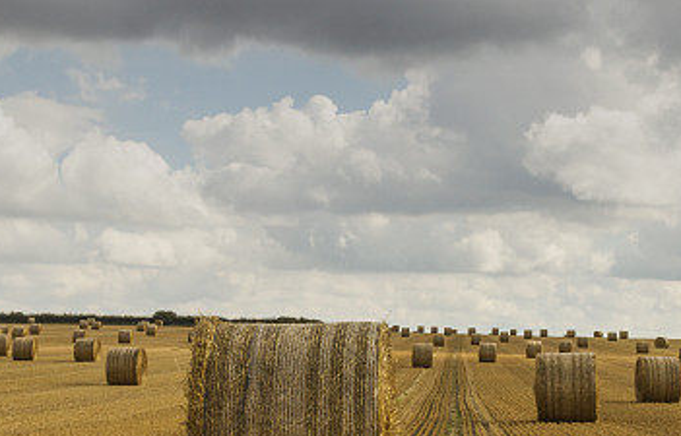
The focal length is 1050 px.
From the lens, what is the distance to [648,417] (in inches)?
946

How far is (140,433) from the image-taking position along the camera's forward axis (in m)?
19.8

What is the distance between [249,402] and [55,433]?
10502 millimetres

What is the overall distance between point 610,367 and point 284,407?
43.0 meters

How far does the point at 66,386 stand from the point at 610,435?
63.2 ft

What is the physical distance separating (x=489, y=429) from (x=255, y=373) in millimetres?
12210

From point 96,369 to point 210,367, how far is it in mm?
34060

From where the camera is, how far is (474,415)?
2511cm

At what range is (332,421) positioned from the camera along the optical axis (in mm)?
10283

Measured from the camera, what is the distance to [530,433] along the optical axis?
2076cm

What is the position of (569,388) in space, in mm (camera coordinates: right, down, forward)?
(4987, 3728, 22435)

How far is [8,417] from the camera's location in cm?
2315

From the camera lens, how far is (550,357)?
22.4 metres

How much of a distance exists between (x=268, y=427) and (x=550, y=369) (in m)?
13.4

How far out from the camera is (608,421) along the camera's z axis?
23.2m

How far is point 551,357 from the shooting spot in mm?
22490

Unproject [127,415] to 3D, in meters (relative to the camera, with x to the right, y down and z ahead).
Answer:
(-4.68, 4.39, 23.56)

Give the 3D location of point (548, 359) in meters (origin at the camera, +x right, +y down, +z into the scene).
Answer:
(4.56, 3.12, 22.64)

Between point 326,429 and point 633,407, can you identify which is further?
point 633,407
